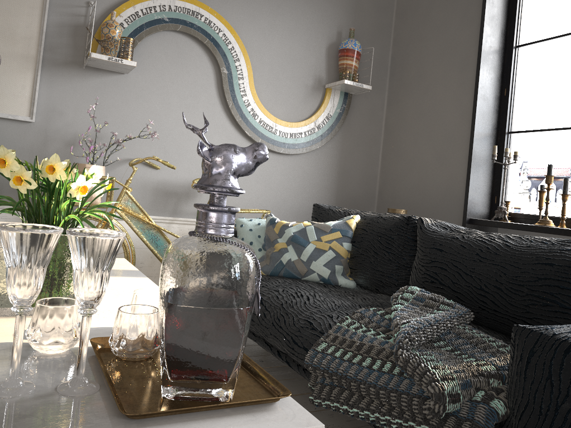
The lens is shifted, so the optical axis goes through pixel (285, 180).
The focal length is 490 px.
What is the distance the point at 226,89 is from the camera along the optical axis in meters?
3.43

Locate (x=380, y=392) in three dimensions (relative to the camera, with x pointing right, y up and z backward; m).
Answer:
(0.25, -0.56, -1.30)

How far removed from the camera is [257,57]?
3.58 meters

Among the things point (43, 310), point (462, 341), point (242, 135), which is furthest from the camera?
point (242, 135)

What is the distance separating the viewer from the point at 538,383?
102 centimetres

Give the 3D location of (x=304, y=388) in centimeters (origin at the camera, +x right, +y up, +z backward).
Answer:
(8, -89, -211)

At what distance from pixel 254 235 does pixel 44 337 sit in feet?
6.27

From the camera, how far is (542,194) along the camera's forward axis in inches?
117

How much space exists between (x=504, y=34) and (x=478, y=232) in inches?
77.9

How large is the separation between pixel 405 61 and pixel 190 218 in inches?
83.5

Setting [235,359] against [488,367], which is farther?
[488,367]

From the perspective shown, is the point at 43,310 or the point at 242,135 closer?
the point at 43,310

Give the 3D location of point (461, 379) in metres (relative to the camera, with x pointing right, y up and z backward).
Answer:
(0.41, -0.47, -1.16)

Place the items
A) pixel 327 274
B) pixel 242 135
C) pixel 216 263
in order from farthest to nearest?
1. pixel 242 135
2. pixel 327 274
3. pixel 216 263

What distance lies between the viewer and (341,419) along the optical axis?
6.06 ft

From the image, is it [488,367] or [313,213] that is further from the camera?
[313,213]

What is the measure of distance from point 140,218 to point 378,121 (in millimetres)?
2131

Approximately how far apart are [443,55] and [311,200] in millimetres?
1454

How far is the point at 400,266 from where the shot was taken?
227 centimetres

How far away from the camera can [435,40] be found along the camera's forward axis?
372 cm

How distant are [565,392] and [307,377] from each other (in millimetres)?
907

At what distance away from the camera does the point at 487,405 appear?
3.63 ft

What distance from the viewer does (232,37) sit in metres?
3.44
